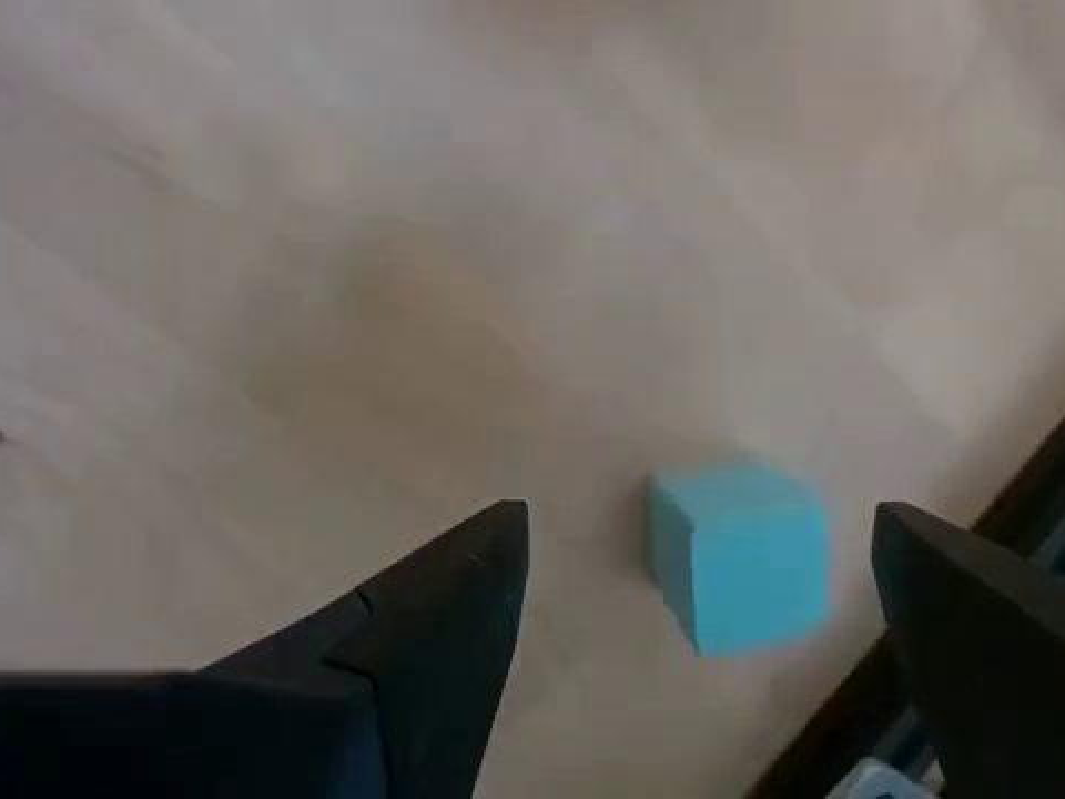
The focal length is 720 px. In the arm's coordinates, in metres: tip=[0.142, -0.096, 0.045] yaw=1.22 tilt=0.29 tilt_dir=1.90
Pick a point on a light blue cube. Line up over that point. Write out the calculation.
Light blue cube: at (739, 544)
Spot straight below the gripper: (624, 442)
Gap right in the image ≈ 0.017 m
Gap up in the image ≈ -0.015 m
Image right, in the arm's axes = (cos(yaw), sin(yaw)) = (cos(1.22), sin(1.22)) = (0.344, 0.939)
Image up, in the arm's axes = (-sin(yaw), cos(yaw)) = (-0.939, 0.344)
Move = gap right · image right + gap up · image up = 0.017 · (0.344, 0.939) + (-0.015) · (-0.939, 0.344) = (0.020, 0.011) m
Target = tip + move = (0.142, -0.096) + (0.020, 0.011) = (0.162, -0.085) m
Length of the move = √(0.020² + 0.011²) = 0.023 m
Lined up to begin with (within 0.02 m)? 0.023 ≥ 0.02, so no
